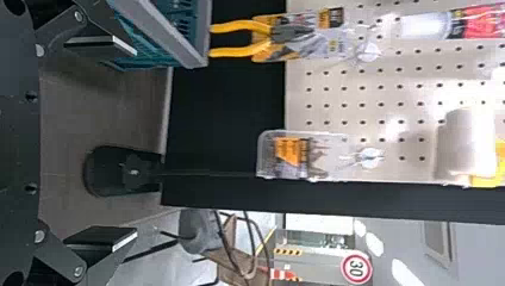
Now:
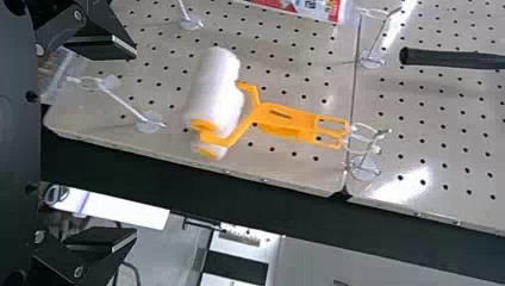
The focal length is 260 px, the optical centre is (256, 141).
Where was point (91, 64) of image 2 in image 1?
[296, 117]
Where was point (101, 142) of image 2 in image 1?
[333, 180]
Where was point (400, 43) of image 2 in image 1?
out of view
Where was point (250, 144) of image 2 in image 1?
hidden
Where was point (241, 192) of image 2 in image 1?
[454, 195]
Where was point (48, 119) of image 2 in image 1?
[285, 171]
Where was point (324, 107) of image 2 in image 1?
out of view
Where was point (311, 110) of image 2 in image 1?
out of view
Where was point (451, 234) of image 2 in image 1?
out of view
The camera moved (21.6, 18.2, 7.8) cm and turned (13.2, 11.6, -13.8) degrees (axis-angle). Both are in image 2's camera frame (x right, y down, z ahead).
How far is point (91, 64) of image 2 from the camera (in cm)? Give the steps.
Same point in image 1: (296, 117)
Lens distortion: small
Corrected for the turn = (296, 117) rotated by (-13.2, -11.6, 13.8) degrees = (241, 181)
Parallax in x = 241 - 91 = 150 px
Pixels from centre = 241 - 256 = -15 px
Depth = (focal length × move right - pixels from centre × move ahead) / parallax = (260 × 21.6 - (-15) × 7.8) / 150 = (5616 - (-117)) / 150 = 5733 / 150 = 38.2 cm
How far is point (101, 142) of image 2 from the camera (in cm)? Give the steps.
Same point in image 1: (333, 180)
Lens distortion: small
Corrected for the turn = (333, 180) rotated by (-13.2, -11.6, 13.8) degrees = (263, 254)
Parallax in x = 263 - 101 = 162 px
Pixels from centre = 263 - 256 = 7 px
Depth = (focal length × move right - pixels from centre × move ahead) / parallax = (260 × 21.6 - 7 × 7.8) / 162 = (5616 - 54.6) / 162 = 5561.4 / 162 = 34.3 cm
